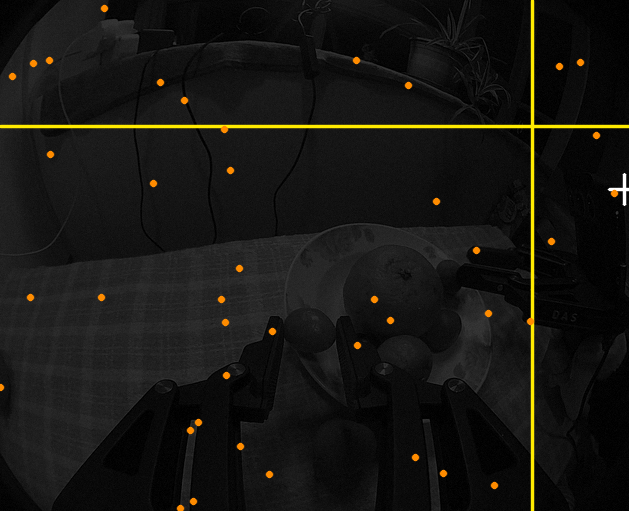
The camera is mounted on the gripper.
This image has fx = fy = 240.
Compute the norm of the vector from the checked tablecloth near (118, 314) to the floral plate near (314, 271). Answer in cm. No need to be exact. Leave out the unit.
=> 17
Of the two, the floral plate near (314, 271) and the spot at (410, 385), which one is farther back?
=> floral plate near (314, 271)
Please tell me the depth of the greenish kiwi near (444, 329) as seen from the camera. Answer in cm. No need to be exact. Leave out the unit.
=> 16
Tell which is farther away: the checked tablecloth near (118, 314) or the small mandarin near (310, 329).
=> checked tablecloth
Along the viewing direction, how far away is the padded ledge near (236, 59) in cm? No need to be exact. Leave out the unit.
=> 21
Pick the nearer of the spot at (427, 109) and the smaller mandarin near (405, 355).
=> smaller mandarin near (405, 355)
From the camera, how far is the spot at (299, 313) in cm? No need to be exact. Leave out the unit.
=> 12
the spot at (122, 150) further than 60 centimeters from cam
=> no
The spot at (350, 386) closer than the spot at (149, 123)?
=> yes
